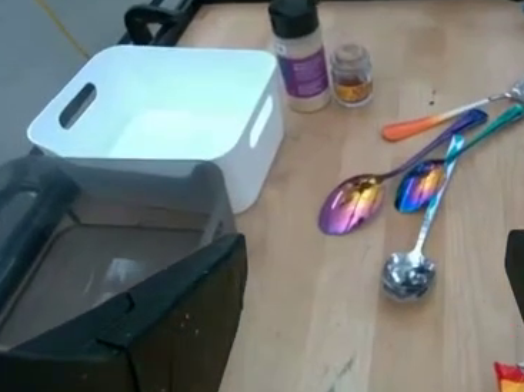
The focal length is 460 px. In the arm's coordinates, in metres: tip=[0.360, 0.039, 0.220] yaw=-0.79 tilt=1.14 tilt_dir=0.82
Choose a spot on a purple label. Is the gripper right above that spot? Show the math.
Purple label: pixel (303, 70)
Spot straight below the gripper: below the picture
Error right in the picture ≈ -0.052 m
Error up in the picture ≈ 0.316 m
Picture right, in the arm's axes = (cos(yaw), sin(yaw)) = (cos(-0.79), sin(-0.79)) = (0.704, -0.710)
Picture up, in the arm's axes = (-sin(yaw), cos(yaw)) = (0.710, 0.704)
Move = error right · picture right + error up · picture up = -0.052 · (0.704, -0.710) + 0.316 · (0.710, 0.704) = (0.188, 0.259) m
Target = tip + move = (0.360, 0.039) + (0.188, 0.259) = (0.548, 0.298) m
Distance to move = √(0.188² + 0.259²) = 0.320 m
Lined up (within 0.02 m)? 0.320 ≥ 0.02, so no
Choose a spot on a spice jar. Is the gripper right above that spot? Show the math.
Spice jar: pixel (350, 60)
Spot straight below the gripper: below the picture
Error right in the picture ≈ -0.006 m
Error up in the picture ≈ 0.326 m
Picture right, in the arm's axes = (cos(yaw), sin(yaw)) = (cos(-0.79), sin(-0.79)) = (0.704, -0.710)
Picture up, in the arm's axes = (-sin(yaw), cos(yaw)) = (0.710, 0.704)
Move = error right · picture right + error up · picture up = -0.006 · (0.704, -0.710) + 0.326 · (0.710, 0.704) = (0.227, 0.234) m
Target = tip + move = (0.360, 0.039) + (0.227, 0.234) = (0.587, 0.273) m
Distance to move = √(0.227² + 0.234²) = 0.326 m
Lined up (within 0.02 m)? 0.326 ≥ 0.02, so no
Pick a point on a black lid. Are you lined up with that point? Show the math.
Black lid: pixel (293, 12)
Spot straight below the gripper: below the picture
Error right in the picture ≈ -0.052 m
Error up in the picture ≈ 0.321 m
Picture right, in the arm's axes = (cos(yaw), sin(yaw)) = (cos(-0.79), sin(-0.79)) = (0.704, -0.710)
Picture up, in the arm's axes = (-sin(yaw), cos(yaw)) = (0.710, 0.704)
Move = error right · picture right + error up · picture up = -0.052 · (0.704, -0.710) + 0.321 · (0.710, 0.704) = (0.191, 0.263) m
Target = tip + move = (0.360, 0.039) + (0.191, 0.263) = (0.551, 0.302) m
Distance to move = √(0.191² + 0.263²) = 0.325 m
Lined up (within 0.02 m)? 0.325 ≥ 0.02, so no
